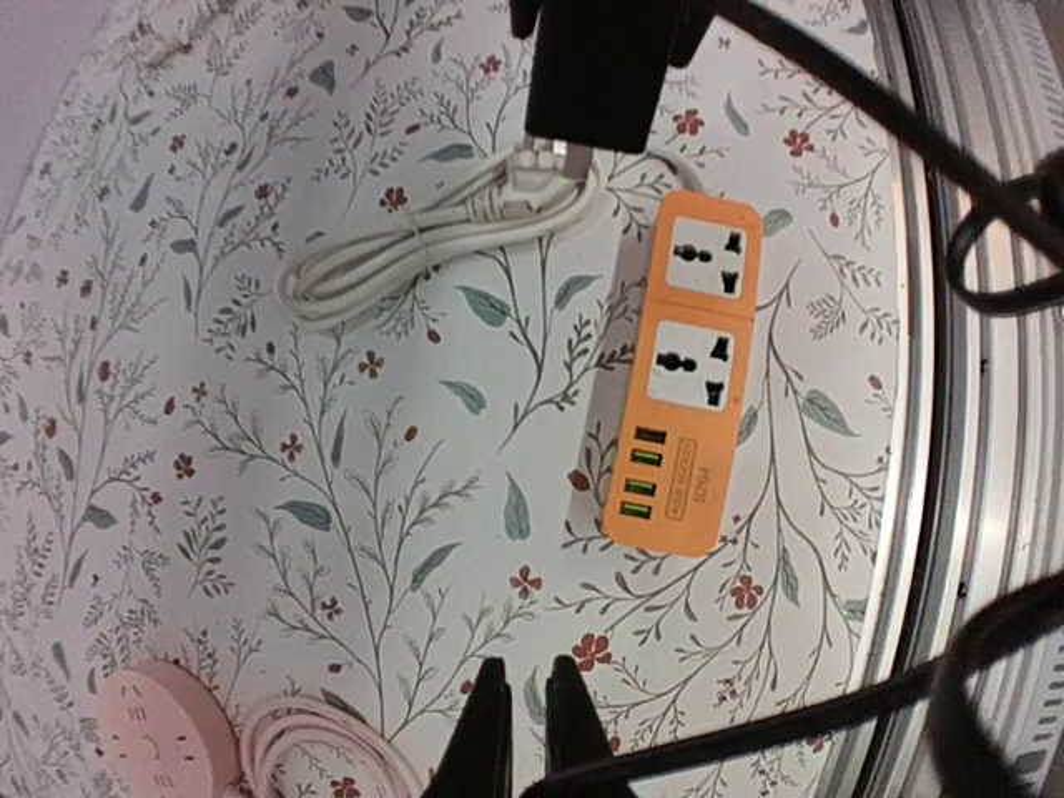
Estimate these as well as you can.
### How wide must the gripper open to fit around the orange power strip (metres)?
0.048 m.

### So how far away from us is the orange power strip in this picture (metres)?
0.232 m.

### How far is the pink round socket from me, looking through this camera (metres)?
0.238 m.

